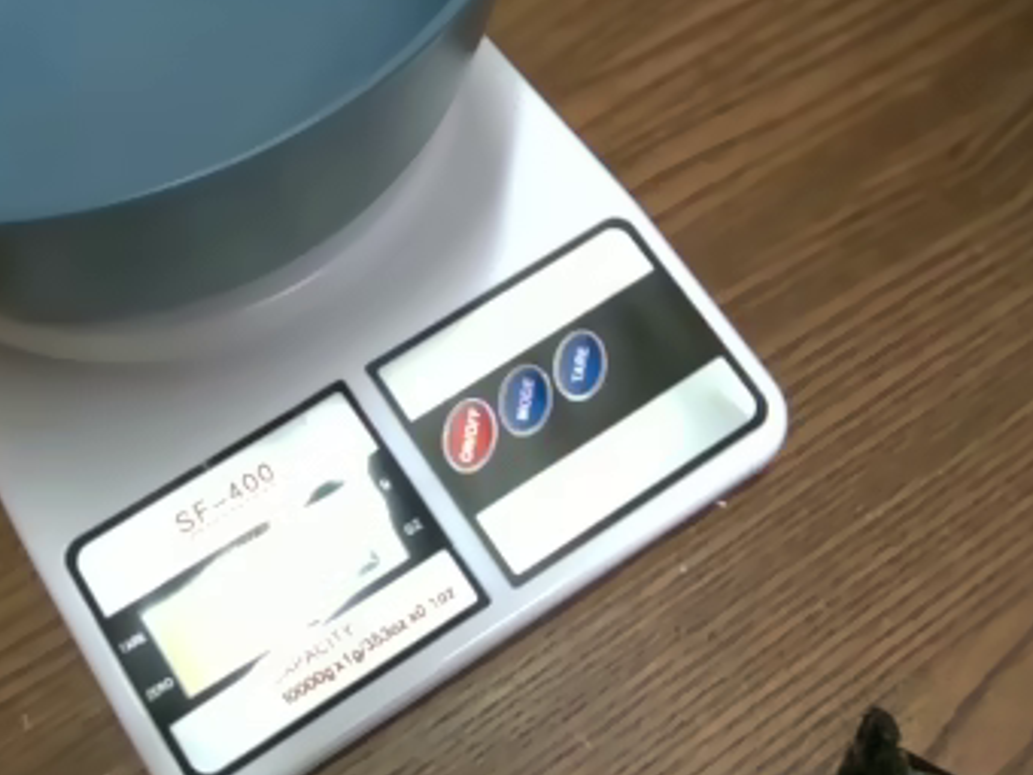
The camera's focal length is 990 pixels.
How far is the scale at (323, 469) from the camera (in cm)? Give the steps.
Real size ≈ 15.1 cm
Edge pixels: (37, 564), (650, 222)
Size in the image = sqrt((650 - 37)^2 + (564 - 222)^2) = 702 px
Distance = focal length * real size / size in the image = 990 * 15.1 / 702 = 21.3 cm
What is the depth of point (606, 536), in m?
0.202
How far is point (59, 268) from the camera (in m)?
0.150
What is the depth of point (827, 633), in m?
0.206
